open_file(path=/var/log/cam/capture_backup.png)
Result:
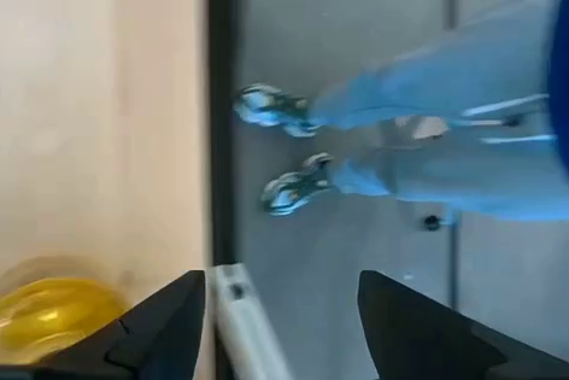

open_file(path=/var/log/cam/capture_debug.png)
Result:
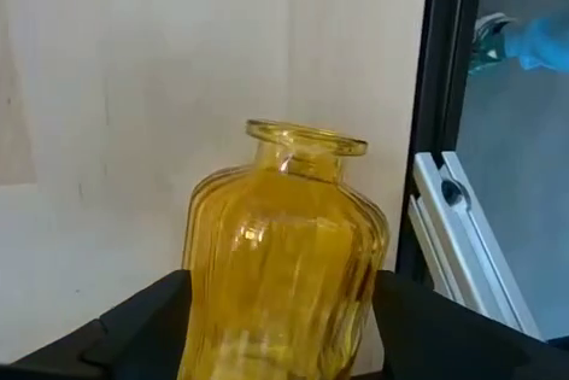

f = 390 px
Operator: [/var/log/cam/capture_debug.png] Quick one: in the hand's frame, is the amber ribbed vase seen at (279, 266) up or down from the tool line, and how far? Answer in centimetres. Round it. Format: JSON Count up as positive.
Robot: {"up_cm": 1}
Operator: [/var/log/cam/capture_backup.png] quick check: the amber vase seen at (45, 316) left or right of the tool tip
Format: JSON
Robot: {"answer": "left"}
